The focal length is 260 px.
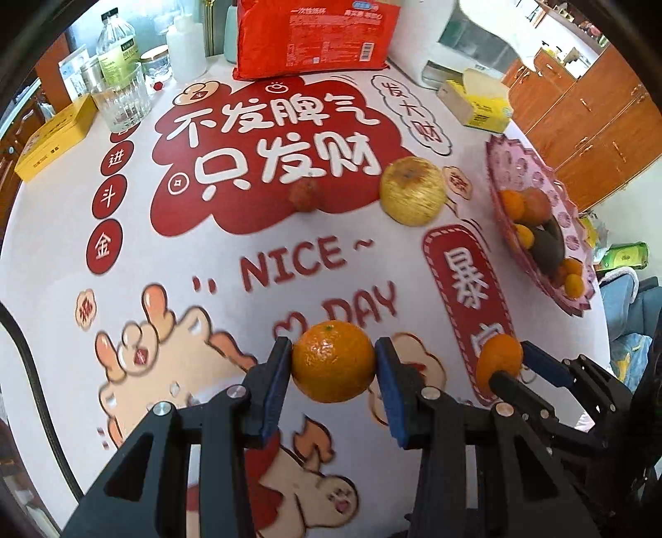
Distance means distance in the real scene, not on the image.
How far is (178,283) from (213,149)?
0.521 feet

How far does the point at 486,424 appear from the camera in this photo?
61mm

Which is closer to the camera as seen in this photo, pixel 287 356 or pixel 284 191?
pixel 287 356

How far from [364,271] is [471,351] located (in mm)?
142

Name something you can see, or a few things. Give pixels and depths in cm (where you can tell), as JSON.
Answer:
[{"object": "worktop", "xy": [62, 257]}, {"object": "orange", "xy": [333, 361], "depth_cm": 10.3}]

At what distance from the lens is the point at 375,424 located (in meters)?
0.192

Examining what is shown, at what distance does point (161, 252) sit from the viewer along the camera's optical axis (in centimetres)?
19.9

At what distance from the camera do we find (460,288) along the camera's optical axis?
0.248m

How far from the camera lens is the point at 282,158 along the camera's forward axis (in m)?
0.253

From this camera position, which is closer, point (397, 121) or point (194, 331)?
point (194, 331)

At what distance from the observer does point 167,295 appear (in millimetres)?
190

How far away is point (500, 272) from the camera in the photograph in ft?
0.878

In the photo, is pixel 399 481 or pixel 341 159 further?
pixel 341 159

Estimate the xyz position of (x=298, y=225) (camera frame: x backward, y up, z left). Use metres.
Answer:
(-0.232, 0.051, 0.028)

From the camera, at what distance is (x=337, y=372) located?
0.335 feet

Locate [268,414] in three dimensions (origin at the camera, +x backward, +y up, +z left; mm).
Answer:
(-73, -43, 20)

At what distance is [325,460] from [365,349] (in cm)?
13.8

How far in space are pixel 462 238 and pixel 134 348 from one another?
0.360 meters
